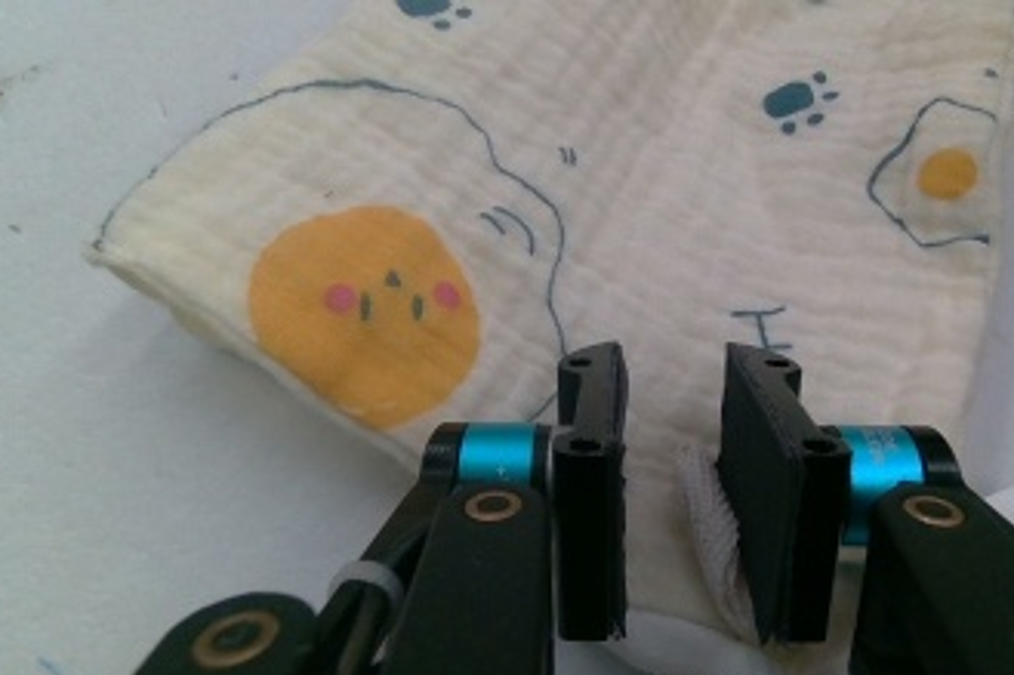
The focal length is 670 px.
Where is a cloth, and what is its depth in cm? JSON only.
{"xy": [519, 180], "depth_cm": 12.9}
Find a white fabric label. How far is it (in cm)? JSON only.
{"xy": [713, 670], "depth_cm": 8.3}
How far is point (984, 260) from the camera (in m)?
0.13
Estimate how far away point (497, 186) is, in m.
0.13
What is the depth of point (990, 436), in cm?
11.8
